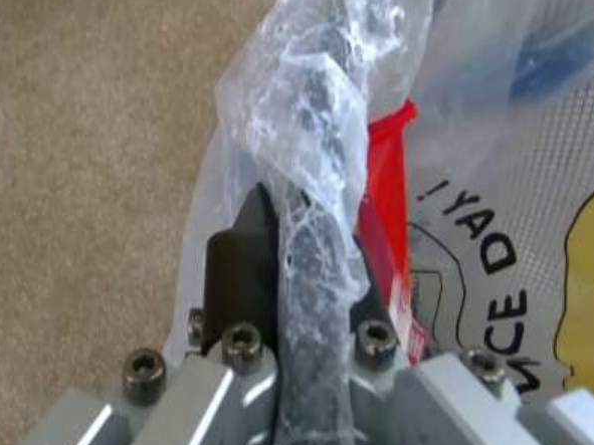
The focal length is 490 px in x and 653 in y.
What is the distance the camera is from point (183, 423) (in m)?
0.080

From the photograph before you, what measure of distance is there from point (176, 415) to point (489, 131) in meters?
0.207

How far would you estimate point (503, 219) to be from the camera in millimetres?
262

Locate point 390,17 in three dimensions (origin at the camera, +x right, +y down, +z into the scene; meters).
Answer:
(0.024, -0.041, 0.135)

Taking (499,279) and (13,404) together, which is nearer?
(499,279)

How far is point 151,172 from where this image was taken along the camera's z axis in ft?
1.811

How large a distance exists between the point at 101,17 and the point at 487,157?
536 millimetres

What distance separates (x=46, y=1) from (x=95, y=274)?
0.307m

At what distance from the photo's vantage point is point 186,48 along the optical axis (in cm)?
64.1

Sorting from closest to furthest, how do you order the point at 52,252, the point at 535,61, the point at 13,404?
the point at 535,61 → the point at 13,404 → the point at 52,252

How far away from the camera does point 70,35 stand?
1.941 ft

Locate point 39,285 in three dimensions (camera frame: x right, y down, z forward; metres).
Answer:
(-0.259, 0.048, 0.462)

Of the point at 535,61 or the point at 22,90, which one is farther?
the point at 22,90

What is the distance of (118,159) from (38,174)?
3.45 inches

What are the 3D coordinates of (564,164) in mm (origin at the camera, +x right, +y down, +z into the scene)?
(121, -20, 242)

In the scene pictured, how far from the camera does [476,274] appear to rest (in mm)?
274

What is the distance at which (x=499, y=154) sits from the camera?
252 millimetres

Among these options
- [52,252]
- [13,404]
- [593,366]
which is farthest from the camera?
[52,252]

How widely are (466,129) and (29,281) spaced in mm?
416

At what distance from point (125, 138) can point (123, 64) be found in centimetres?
8.7

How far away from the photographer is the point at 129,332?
475 millimetres

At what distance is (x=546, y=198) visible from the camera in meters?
0.251

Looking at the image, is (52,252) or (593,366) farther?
(52,252)
